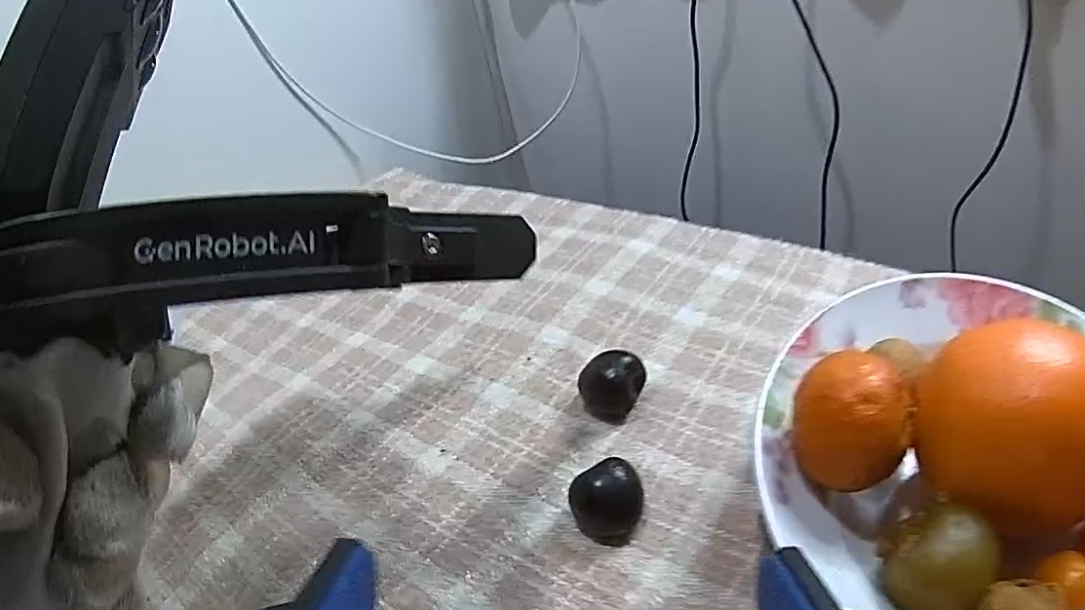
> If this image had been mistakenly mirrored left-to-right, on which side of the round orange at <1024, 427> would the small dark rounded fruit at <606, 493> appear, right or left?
Right.
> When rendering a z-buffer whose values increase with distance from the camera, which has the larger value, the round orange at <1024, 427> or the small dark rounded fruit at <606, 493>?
The small dark rounded fruit.
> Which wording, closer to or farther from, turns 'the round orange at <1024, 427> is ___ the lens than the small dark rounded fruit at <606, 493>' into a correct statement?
Closer to.
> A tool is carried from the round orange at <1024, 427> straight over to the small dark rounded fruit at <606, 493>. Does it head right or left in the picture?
Left.
